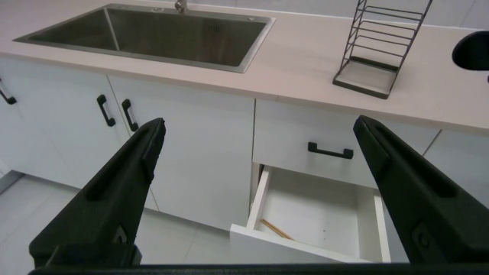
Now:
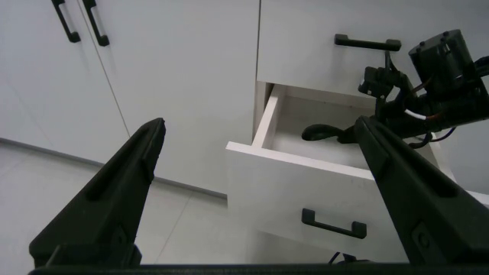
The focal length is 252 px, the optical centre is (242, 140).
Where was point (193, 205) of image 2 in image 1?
[200, 237]
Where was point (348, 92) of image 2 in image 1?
[320, 175]
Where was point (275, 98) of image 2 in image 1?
[267, 173]
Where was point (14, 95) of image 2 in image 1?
[54, 150]
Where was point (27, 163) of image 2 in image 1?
[57, 197]
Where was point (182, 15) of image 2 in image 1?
[197, 120]
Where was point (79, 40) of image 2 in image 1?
[114, 123]
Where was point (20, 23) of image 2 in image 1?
[68, 109]
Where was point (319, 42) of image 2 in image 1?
[298, 145]
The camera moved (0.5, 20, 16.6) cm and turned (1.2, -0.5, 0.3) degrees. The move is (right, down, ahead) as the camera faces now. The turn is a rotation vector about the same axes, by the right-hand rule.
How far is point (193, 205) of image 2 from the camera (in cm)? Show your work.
Match in image 1: (200, 237)
Lens distortion: small
Without the rotation = (200, 237) rotated by (-1.2, 0.5, -0.3) degrees = (202, 243)
Disparity in y = 243 - 205 = 38 px
Pixels from centre = 243 - 140 = 103 px
Depth = (focal length · move down - pixels from centre · move ahead) / disparity = (252 · 20 - 103 · 16.6) / 38 = (5040 - 1709.8) / 38 = 3330.2 / 38 = 87.6 cm
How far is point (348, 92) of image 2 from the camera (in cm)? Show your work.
Match in image 1: (320, 175)
Lens distortion: small
Without the rotation = (320, 175) rotated by (-1.2, 0.5, -0.3) degrees = (323, 180)
Disparity in y = 180 - 92 = 88 px
Pixels from centre = 180 - 140 = 40 px
Depth = (focal length · move down - pixels from centre · move ahead) / disparity = (252 · 20 - 40 · 16.6) / 88 = (5040 - 664) / 88 = 4376 / 88 = 49.7 cm
